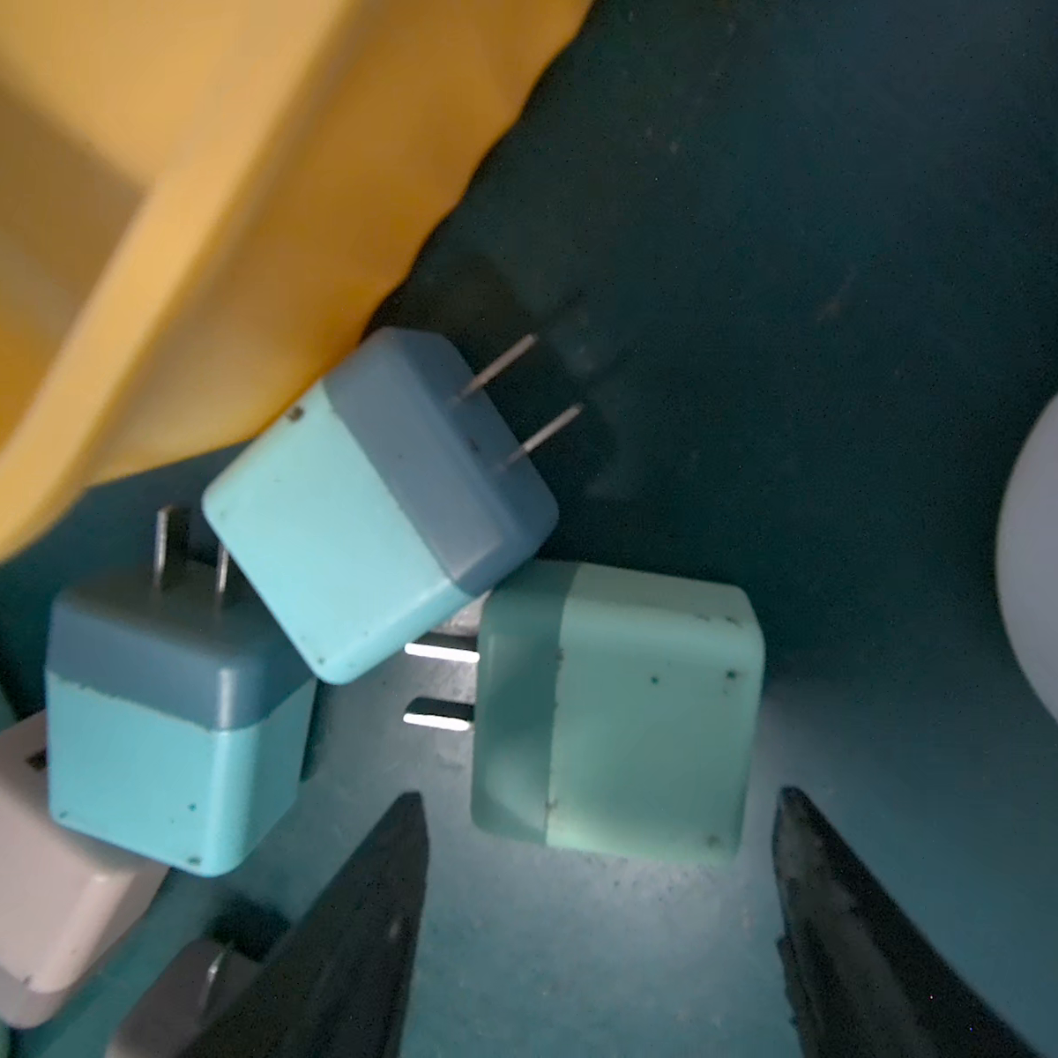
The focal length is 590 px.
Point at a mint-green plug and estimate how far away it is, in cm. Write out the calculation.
Position in the image: (616, 716)
Edges: (475, 692), (755, 731)
Apparent size = sqrt((755 - 475)**2 + (731 - 692)**2) = 283 px
Real size ~ 4.5 cm
Distance = focal length * real size / apparent size = 590 * 4.5 / 283 = 9.4 cm
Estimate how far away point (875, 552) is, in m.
0.110
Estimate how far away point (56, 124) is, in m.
0.113
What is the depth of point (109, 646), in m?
0.103
